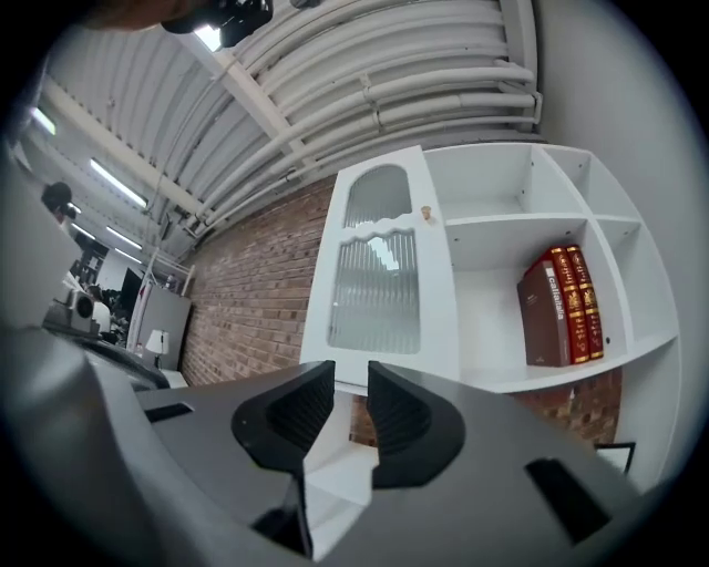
Of the door located at (377, 276) and the spot at pixel (378, 342), the more distant from the viewpoint is the door located at (377, 276).
The range from the camera to the spot at pixel (319, 182) is 124 cm.
The distance from the camera to the spot at pixel (400, 240) comes out to 34 cm.
